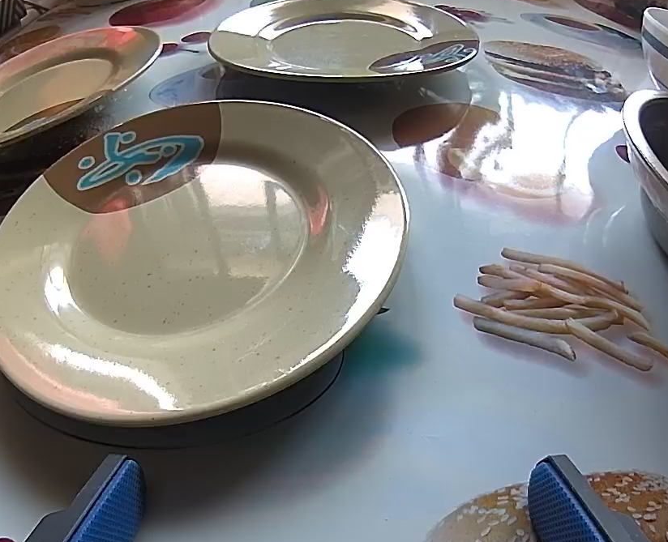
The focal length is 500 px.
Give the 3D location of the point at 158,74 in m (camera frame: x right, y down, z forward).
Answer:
(-0.102, -0.118, 0.266)

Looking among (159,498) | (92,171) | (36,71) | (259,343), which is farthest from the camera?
(36,71)

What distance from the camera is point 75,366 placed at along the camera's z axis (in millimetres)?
124

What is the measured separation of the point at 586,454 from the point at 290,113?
168mm

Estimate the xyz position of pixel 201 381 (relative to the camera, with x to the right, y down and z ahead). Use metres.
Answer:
(-0.033, 0.027, 0.119)

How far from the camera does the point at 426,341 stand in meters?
0.14

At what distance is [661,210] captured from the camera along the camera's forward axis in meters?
0.14

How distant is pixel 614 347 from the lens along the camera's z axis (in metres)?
0.14

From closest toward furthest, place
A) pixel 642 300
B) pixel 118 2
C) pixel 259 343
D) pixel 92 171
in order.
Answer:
pixel 259 343, pixel 642 300, pixel 92 171, pixel 118 2

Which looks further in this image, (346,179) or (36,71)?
(36,71)

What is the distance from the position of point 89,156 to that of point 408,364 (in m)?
0.15

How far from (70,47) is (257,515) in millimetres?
317

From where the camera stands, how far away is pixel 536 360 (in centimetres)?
13.7

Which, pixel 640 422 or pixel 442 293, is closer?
pixel 640 422

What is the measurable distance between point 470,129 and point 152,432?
0.18 metres

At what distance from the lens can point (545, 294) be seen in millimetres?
154

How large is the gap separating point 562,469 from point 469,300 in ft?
0.22

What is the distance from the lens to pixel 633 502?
10.5cm

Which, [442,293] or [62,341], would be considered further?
[442,293]

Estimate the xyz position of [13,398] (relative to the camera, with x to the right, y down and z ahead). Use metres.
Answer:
(-0.099, 0.037, 0.127)

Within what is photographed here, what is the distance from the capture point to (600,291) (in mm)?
155

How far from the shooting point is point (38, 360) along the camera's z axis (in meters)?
0.12

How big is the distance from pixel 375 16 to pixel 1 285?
267mm
